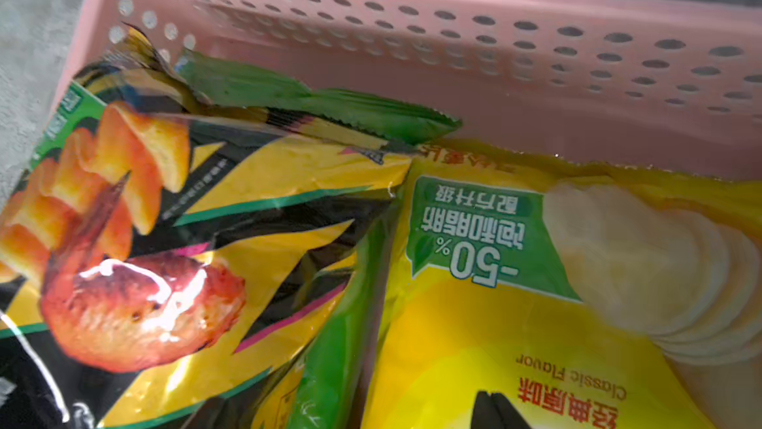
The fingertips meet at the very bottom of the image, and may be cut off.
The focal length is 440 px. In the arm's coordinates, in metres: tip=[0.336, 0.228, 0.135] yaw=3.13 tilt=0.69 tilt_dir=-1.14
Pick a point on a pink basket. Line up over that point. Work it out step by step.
Pink basket: at (736, 93)
Spot straight below the gripper: (407, 351)
Gap right in the picture ≈ 0.111 m
Gap up in the picture ≈ 0.083 m
Picture right, in the arm's axes = (cos(yaw), sin(yaw)) = (cos(3.13), sin(3.13)) = (-1.000, 0.012)
Picture up, in the arm's axes = (-sin(yaw), cos(yaw)) = (-0.012, -1.000)
Move = gap right × picture right + gap up × picture up = 0.111 × (-1.000, 0.012) + 0.083 × (-0.012, -1.000) = (-0.112, -0.082) m
Goal = tip + move = (0.336, 0.228) + (-0.112, -0.082) = (0.224, 0.146) m
Length of the move = √((-0.112)² + (-0.082)²) = 0.139 m
Lined up before moving (within 0.02 m)? 0.139 ≥ 0.02, so no
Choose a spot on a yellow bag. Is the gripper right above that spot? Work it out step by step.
Yellow bag: at (649, 403)
Spot straight below the gripper: (407, 351)
Gap right in the picture ≈ 0.070 m
Gap up in the picture ≈ -0.007 m
Picture right, in the arm's axes = (cos(yaw), sin(yaw)) = (cos(3.13), sin(3.13)) = (-1.000, 0.012)
Picture up, in the arm's axes = (-sin(yaw), cos(yaw)) = (-0.012, -1.000)
Move = gap right × picture right + gap up × picture up = 0.070 × (-1.000, 0.012) + (-0.007) × (-0.012, -1.000) = (-0.070, 0.008) m
Goal = tip + move = (0.336, 0.228) + (-0.070, 0.008) = (0.266, 0.236) m
Length of the move = √((-0.070)² + 0.008²) = 0.070 m
Lined up (within 0.02 m)? 0.070 ≥ 0.02, so no
